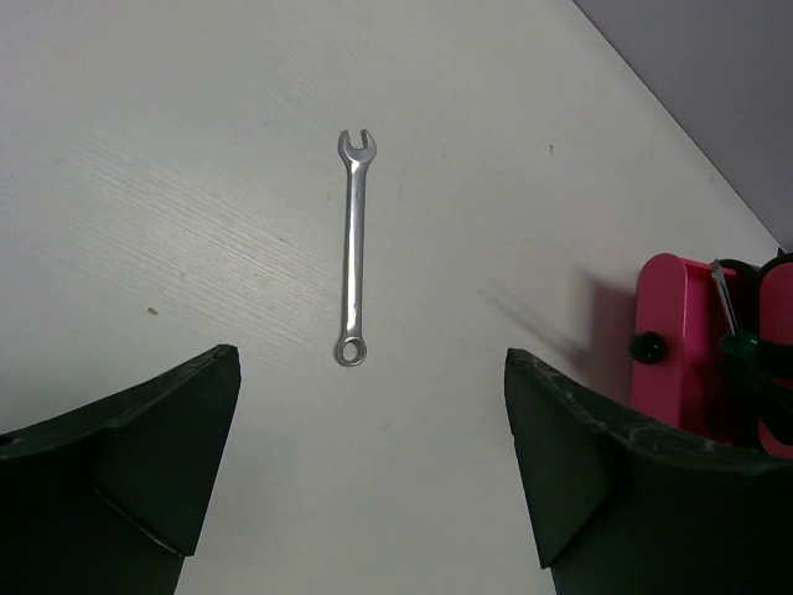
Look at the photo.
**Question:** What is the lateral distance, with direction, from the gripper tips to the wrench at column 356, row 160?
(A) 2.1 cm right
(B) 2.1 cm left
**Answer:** B

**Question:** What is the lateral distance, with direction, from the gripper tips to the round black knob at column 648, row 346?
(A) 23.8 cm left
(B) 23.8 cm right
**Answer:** B

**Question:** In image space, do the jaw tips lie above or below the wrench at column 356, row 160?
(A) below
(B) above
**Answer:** A

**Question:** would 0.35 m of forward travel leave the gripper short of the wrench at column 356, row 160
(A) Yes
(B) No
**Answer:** B

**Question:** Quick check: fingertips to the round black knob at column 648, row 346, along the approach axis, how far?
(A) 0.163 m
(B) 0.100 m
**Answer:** A

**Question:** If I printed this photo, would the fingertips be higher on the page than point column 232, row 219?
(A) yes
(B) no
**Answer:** B

